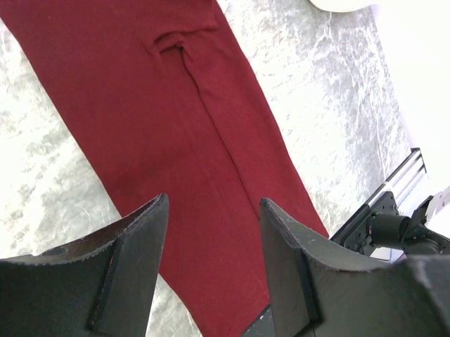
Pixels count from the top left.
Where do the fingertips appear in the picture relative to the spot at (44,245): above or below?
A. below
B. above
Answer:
B
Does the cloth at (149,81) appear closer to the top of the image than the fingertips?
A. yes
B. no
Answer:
A
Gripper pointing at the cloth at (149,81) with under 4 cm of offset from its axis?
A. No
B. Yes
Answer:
A
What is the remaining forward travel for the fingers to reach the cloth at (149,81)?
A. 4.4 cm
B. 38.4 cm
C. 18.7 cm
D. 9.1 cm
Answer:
C
